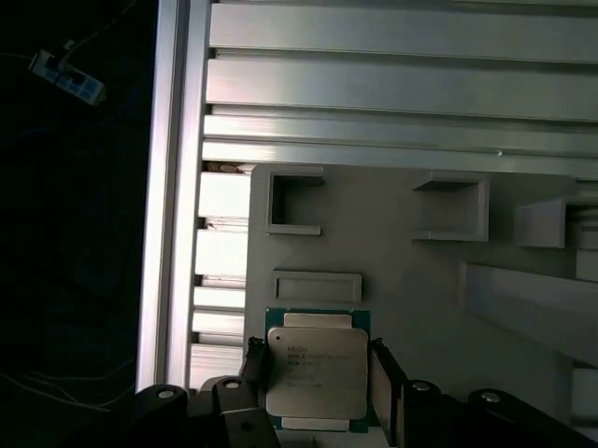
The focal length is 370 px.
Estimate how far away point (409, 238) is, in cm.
24.5
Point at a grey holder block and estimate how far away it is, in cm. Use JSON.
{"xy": [293, 285], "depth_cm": 23.7}
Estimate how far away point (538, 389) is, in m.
0.24
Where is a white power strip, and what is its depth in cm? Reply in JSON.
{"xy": [88, 89], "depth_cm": 110.7}
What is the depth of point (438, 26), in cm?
25.2
